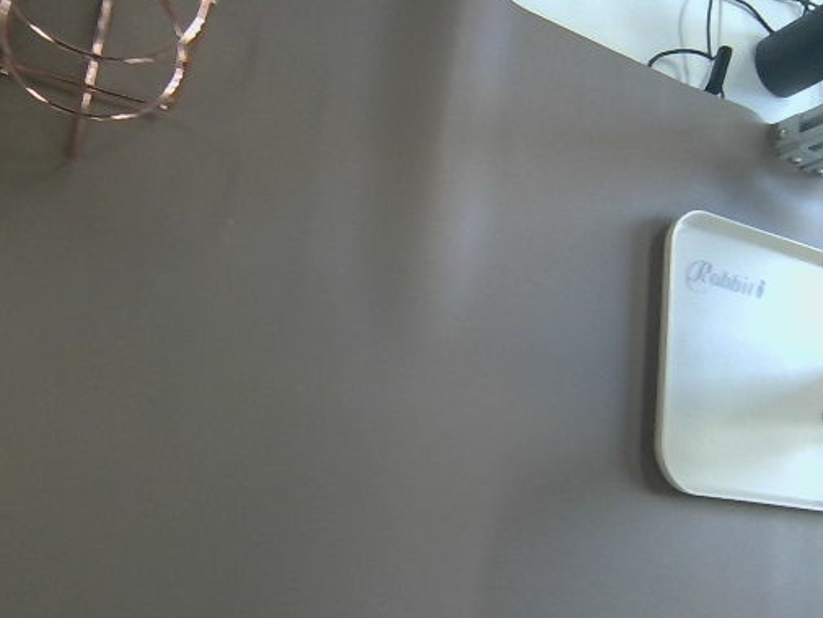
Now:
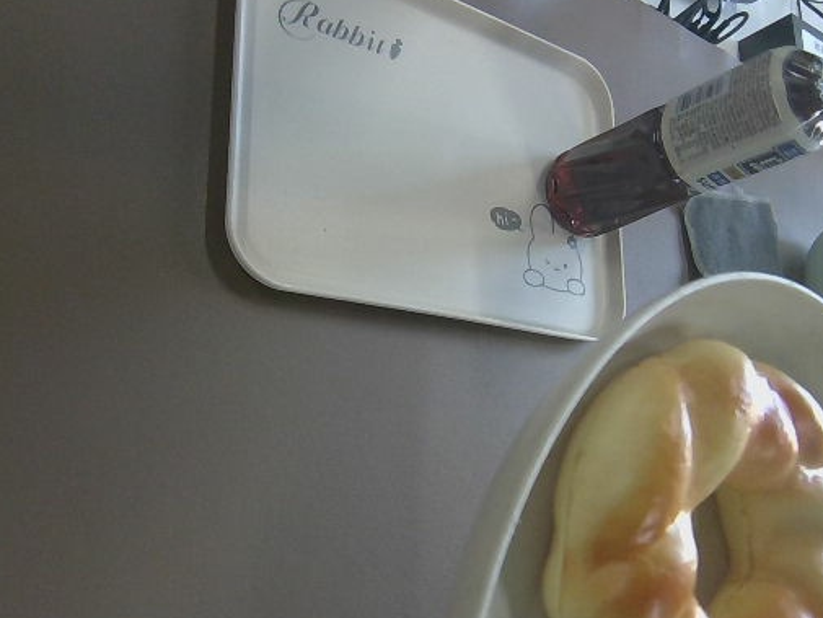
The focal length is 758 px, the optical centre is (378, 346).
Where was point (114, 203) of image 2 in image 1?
[592, 434]
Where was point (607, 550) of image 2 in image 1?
out of view
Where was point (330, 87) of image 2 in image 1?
[718, 328]
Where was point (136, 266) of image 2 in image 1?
[603, 479]
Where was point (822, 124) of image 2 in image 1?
out of view
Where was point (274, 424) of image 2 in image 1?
[681, 592]
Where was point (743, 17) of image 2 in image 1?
out of view
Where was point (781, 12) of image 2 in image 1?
out of view
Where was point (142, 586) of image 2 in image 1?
out of view
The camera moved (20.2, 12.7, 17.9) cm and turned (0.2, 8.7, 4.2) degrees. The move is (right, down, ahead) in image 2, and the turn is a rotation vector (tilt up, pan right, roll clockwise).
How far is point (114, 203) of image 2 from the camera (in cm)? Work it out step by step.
Same point in image 1: (592, 434)
Lens distortion: small
Corrected for the turn = (592, 434) rotated by (-0.2, -8.7, -4.2) degrees = (478, 423)
Parallax in x = 478 − 114 = 364 px
Pixels from centre = 478 − 378 = 100 px
Depth = (focal length × move right − pixels from centre × move ahead) / parallax = (758 × 20.2 − 100 × 17.9) / 364 = (15311.6 − 1790) / 364 = 13521.6 / 364 = 37.1 cm
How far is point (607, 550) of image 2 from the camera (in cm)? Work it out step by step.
Same point in image 1: out of view, so can't triangulate
Depth ≈ 17.3 cm
